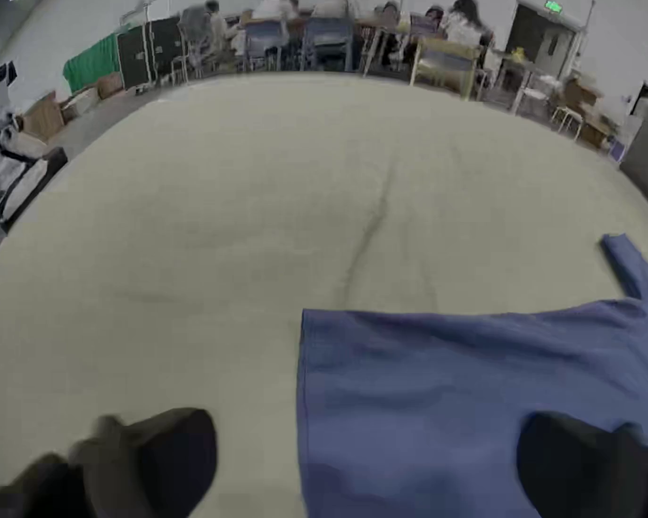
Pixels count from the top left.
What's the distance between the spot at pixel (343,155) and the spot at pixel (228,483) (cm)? Roughly 43.4 cm.
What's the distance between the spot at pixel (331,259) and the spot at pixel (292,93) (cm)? Roughly 65.7 cm.
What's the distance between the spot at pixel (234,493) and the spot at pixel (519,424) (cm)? Roughly 22.6 cm.
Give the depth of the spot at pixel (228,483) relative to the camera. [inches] Roughly 5.3 in.
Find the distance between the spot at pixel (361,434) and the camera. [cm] Roughly 15.8 cm.
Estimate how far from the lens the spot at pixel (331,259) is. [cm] Roughly 26.8 cm.
